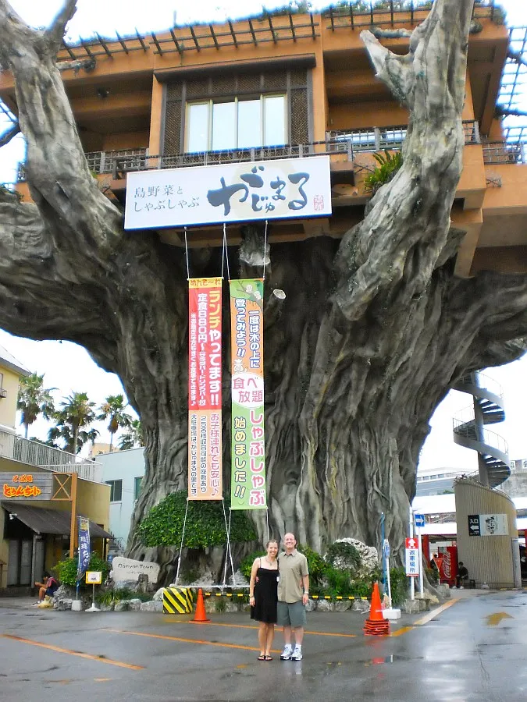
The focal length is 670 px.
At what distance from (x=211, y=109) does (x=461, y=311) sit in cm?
970

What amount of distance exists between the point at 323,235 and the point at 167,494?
27.0 ft

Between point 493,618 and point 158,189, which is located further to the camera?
point 158,189

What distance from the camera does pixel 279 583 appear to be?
7352 mm

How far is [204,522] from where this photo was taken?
1592cm

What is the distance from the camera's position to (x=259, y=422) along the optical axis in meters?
15.8

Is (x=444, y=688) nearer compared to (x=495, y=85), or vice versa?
(x=444, y=688)

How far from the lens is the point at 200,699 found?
5.41 m

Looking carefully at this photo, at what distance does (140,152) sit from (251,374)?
25.0 ft

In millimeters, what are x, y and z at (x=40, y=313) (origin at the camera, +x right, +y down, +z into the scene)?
(-6584, -1120, 19906)

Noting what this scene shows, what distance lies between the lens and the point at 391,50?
19.0 m

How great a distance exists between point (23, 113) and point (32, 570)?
18.5 metres

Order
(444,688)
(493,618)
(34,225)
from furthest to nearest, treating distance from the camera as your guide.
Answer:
1. (34,225)
2. (493,618)
3. (444,688)

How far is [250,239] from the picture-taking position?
17.0 m

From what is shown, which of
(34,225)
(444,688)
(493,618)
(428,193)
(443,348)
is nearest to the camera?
(444,688)

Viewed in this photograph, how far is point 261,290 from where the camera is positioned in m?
16.6

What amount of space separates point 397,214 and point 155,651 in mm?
10418

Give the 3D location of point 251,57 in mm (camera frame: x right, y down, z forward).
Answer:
(-343, -8076, 18484)

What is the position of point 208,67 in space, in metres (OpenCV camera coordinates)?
(-1.52, -7.80, 18.48)

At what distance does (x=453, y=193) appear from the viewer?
48.0ft

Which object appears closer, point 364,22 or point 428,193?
point 428,193

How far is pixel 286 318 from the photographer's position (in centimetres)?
1945

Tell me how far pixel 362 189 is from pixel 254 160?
280 cm
